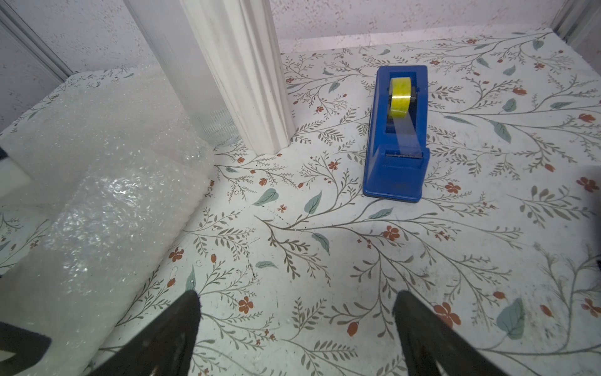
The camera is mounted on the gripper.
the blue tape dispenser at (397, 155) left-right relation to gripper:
Right
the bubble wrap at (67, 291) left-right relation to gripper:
Left
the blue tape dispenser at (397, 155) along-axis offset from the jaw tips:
124 mm
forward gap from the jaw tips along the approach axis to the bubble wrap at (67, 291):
59 mm
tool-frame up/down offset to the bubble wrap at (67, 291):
Down 70 mm
